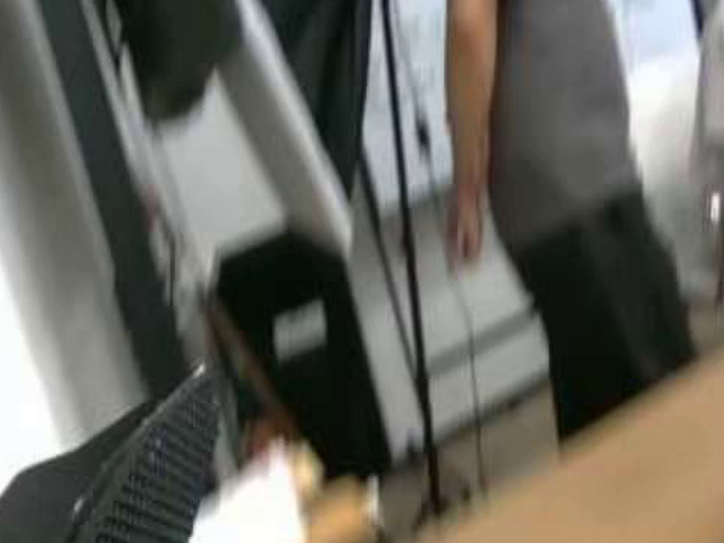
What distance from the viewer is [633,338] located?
120.7cm

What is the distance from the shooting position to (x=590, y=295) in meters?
1.207

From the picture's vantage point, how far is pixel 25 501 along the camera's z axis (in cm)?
9.3

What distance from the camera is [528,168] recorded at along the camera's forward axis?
1.202m

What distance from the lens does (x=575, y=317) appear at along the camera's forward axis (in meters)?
1.230

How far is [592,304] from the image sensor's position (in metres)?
1.211

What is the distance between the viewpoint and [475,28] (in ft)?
3.721
